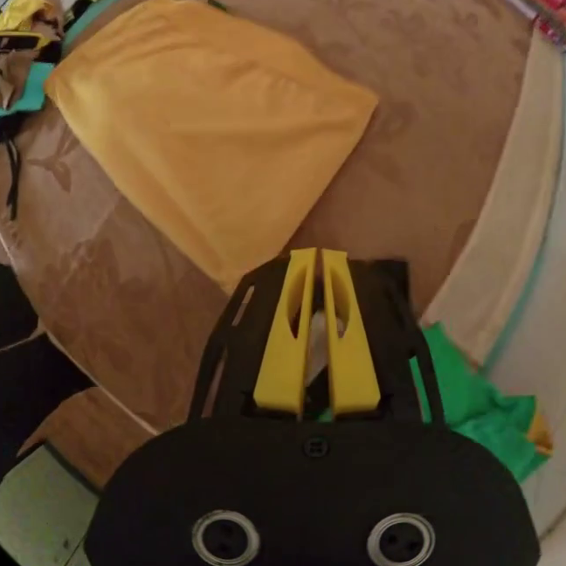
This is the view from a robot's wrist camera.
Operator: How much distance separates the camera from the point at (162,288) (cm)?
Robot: 31.7
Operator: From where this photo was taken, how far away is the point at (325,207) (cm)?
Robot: 30.7
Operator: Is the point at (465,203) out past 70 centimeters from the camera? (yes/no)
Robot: no
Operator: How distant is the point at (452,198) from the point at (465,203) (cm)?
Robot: 2.5
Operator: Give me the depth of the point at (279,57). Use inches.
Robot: 11.5
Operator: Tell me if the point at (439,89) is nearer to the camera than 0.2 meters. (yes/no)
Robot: no
